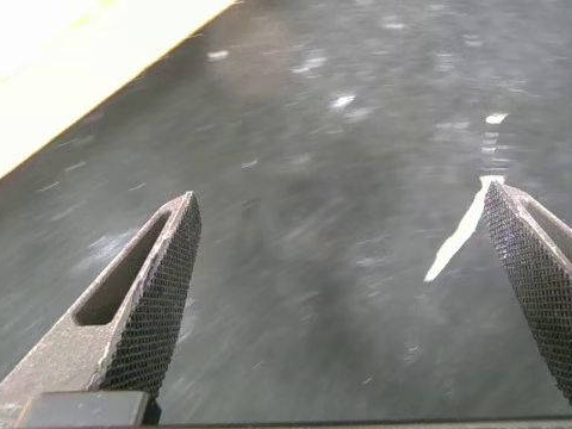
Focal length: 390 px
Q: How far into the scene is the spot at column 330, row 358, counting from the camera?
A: 217 millimeters.
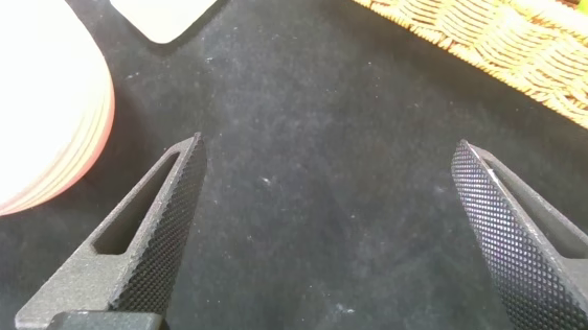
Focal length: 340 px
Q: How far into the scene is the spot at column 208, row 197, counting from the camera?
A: 229 millimeters.
